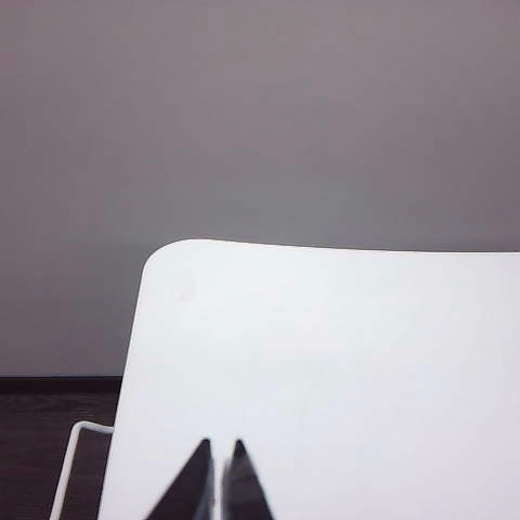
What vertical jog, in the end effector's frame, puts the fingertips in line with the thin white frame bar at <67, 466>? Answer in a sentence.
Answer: In the gripper's own frame, the vertical correction needed to align with the thin white frame bar at <67, 466> is 7.9 inches down.
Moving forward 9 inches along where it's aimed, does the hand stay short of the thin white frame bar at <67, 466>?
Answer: No.
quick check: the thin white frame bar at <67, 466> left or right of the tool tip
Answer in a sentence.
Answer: With respect to the fingers, the thin white frame bar at <67, 466> is located on the left.
